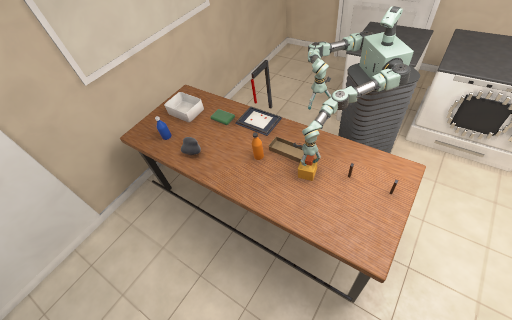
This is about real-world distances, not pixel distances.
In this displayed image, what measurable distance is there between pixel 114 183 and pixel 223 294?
1.48 meters

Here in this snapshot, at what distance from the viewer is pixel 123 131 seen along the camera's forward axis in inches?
98.65

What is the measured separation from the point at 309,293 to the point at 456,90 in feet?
6.59

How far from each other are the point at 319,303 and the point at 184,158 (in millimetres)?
1443

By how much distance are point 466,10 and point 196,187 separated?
3421mm

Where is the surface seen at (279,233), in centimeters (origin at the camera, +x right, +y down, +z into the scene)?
(20.4, 63.9, 235.9)

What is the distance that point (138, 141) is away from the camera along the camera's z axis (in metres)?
2.15

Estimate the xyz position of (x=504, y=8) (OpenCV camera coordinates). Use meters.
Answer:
(2.493, -1.520, 2.722)

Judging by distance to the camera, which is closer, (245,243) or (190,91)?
(245,243)

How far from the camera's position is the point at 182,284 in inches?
86.06

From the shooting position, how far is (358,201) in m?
1.58

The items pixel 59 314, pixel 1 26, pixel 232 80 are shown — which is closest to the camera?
pixel 1 26

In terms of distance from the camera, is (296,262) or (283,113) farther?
(283,113)

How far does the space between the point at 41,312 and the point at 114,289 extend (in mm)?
589

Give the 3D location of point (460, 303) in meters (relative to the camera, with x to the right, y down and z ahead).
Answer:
(1.412, 0.991, 1.874)

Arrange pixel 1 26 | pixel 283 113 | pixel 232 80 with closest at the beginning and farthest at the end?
pixel 1 26 < pixel 283 113 < pixel 232 80

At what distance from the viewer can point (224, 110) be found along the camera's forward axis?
2259mm

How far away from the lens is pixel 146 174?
290.6 centimetres

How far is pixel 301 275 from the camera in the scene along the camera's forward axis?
211.8cm

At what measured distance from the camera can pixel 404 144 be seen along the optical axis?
2808 mm

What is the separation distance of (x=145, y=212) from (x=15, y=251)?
0.98m

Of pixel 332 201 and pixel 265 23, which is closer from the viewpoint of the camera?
pixel 332 201

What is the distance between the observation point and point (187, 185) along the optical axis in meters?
2.82
